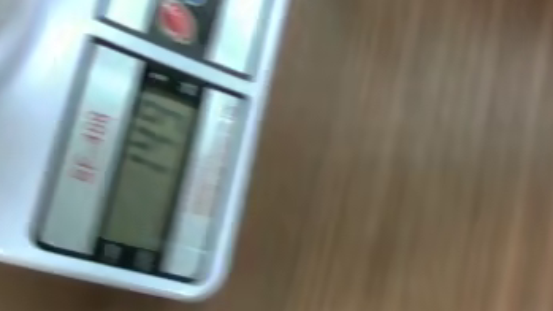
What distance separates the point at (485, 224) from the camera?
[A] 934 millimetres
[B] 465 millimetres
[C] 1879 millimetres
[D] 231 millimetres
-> D
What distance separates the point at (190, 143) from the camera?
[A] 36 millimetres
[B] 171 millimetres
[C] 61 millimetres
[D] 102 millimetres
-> B
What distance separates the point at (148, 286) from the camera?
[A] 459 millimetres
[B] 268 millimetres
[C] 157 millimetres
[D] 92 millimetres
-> C
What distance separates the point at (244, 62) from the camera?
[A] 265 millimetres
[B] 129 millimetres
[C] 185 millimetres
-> C
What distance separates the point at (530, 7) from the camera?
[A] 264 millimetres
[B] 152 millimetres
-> A
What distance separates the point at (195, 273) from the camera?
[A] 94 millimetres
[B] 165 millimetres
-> B
